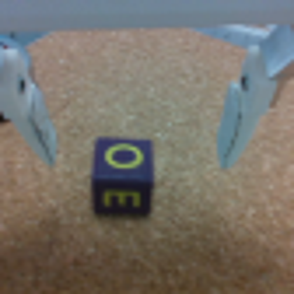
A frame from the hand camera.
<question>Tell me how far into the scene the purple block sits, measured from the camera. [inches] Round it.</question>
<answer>Roughly 8 inches from the viewpoint.</answer>
